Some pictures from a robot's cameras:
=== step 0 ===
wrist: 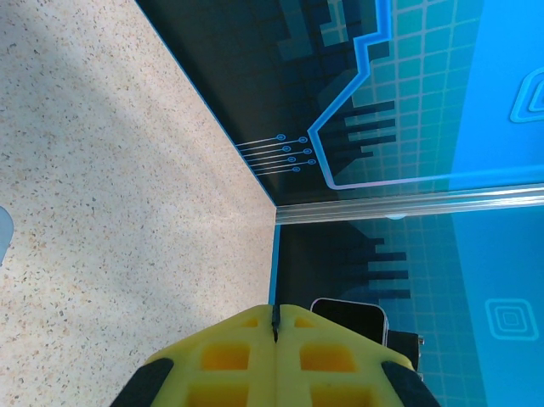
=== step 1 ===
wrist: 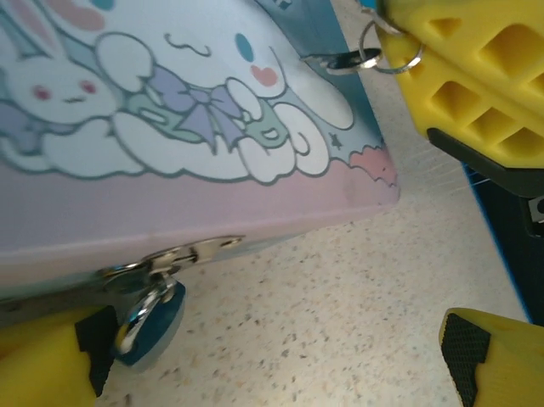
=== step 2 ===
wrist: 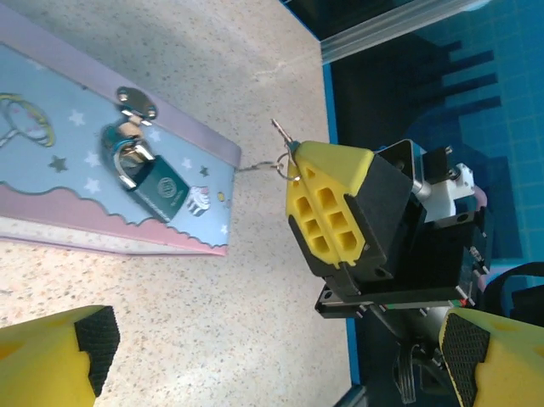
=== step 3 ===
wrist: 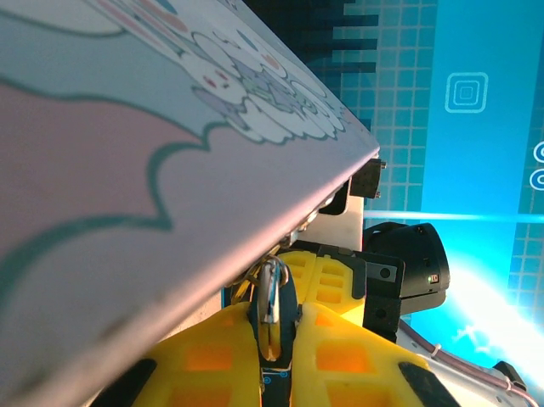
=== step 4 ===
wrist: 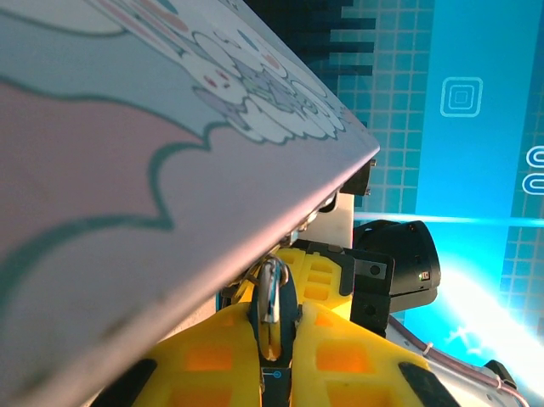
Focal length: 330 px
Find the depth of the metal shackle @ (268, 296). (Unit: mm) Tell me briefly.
Around 79 mm.
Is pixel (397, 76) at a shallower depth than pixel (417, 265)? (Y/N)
N
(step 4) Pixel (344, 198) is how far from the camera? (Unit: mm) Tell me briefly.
198 mm or so.
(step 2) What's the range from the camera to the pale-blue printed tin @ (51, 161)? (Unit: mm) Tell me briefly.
129 mm from the camera.
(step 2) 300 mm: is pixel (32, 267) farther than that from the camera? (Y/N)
N
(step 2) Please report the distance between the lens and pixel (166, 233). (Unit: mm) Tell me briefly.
The depth is 171 mm.
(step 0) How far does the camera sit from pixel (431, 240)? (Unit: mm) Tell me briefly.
Estimated at 749 mm.
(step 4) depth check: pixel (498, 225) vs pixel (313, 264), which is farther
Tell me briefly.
My answer is pixel (498, 225).
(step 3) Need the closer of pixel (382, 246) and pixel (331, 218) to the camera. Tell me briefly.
Pixel (331, 218), it seems.
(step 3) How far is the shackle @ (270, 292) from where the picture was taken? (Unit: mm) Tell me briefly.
Depth: 81 mm.
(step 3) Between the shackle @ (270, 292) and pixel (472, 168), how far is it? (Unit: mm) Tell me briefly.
The distance is about 704 mm.
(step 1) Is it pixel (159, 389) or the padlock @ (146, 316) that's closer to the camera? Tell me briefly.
Looks like the padlock @ (146, 316).
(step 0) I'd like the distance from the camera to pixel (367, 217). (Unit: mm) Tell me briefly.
That's 822 mm.
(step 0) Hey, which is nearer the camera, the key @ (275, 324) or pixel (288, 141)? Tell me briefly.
Should be the key @ (275, 324).
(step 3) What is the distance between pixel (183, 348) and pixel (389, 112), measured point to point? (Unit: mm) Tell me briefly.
approx 673 mm
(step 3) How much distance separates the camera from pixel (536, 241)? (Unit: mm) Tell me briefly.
661 mm or so.
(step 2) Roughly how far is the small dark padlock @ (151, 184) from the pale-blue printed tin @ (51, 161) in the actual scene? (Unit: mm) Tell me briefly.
That's roughly 42 mm.
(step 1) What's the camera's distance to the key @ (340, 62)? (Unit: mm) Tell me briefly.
Close to 94 mm.
